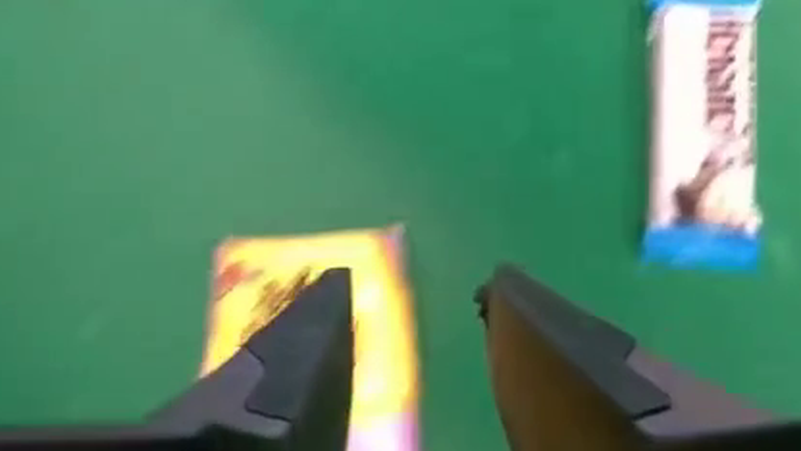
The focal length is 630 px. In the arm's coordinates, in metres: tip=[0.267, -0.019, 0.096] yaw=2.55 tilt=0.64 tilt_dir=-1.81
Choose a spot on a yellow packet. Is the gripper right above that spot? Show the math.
Yellow packet: pixel (386, 344)
Spot straight below the gripper: (477, 311)
Error right in the image: about -0.029 m
Error up in the image: about -0.010 m
Image right, in the arm's axes = (cos(yaw), sin(yaw)) = (cos(2.55), sin(2.55)) = (-0.830, 0.558)
Image up, in the arm's axes = (-sin(yaw), cos(yaw)) = (-0.558, -0.830)
Move = error right * image right + error up * image up = -0.029 * (-0.830, 0.558) + (-0.010) * (-0.558, -0.830) = (0.030, -0.008) m
Target = tip + move = (0.267, -0.019) + (0.030, -0.008) = (0.297, -0.027) m
Distance to move = sqrt(0.030^2 + (-0.008)^2) = 0.031 m
Lined up (within 0.02 m)? 0.031 >= 0.02, so no
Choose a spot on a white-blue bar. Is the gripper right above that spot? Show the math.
White-blue bar: pixel (703, 112)
Spot straight below the gripper: (477, 311)
Error right in the image: about 0.074 m
Error up in the image: about 0.060 m
Image right, in the arm's axes = (cos(yaw), sin(yaw)) = (cos(2.55), sin(2.55)) = (-0.830, 0.558)
Image up, in the arm's axes = (-sin(yaw), cos(yaw)) = (-0.558, -0.830)
Move = error right * image right + error up * image up = 0.074 * (-0.830, 0.558) + 0.060 * (-0.558, -0.830) = (-0.095, -0.009) m
Target = tip + move = (0.267, -0.019) + (-0.095, -0.009) = (0.172, -0.028) m
Distance to move = sqrt((-0.095)^2 + (-0.009)^2) = 0.095 m
Lined up (within 0.02 m)? 0.095 >= 0.02, so no
